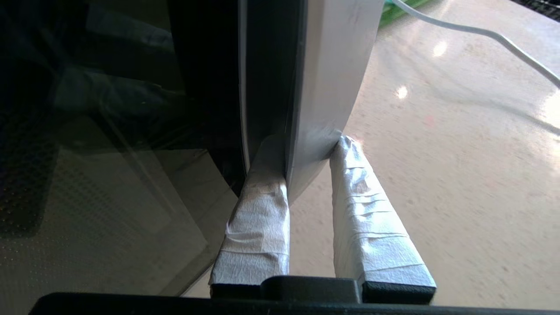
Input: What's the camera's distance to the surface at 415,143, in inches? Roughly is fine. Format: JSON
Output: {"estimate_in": 12}
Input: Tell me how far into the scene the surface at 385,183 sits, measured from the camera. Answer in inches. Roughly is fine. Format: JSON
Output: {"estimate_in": 11}
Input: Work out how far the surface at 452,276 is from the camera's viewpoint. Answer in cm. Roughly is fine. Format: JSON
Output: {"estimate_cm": 23}
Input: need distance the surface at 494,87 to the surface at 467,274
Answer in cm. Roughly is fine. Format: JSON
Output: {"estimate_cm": 26}
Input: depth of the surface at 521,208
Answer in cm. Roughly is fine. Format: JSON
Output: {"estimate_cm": 27}
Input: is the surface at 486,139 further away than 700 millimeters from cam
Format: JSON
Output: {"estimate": false}
